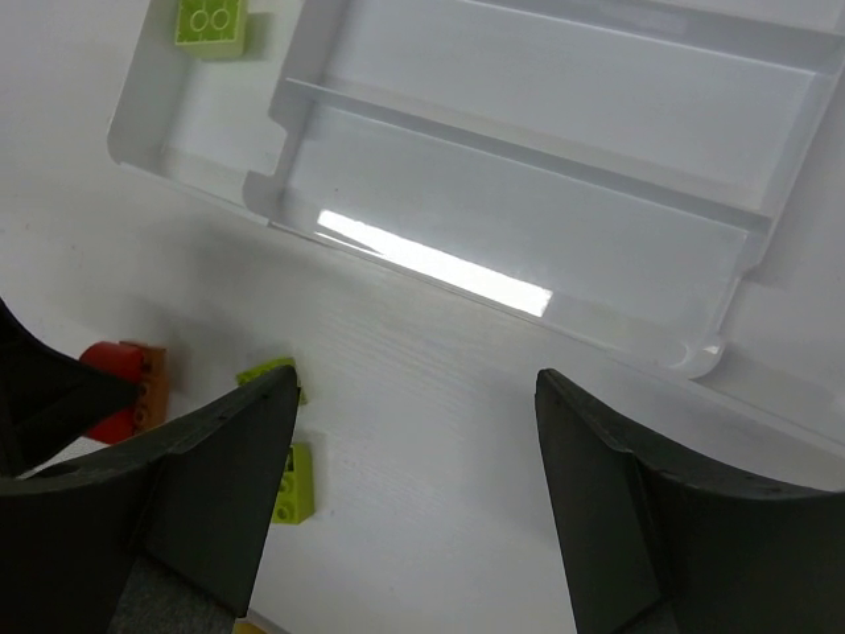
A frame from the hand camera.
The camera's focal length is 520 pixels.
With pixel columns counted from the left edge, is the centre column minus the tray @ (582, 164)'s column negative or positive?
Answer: negative
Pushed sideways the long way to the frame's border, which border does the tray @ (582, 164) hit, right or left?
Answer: left
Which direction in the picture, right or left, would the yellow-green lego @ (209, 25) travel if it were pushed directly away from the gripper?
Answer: left
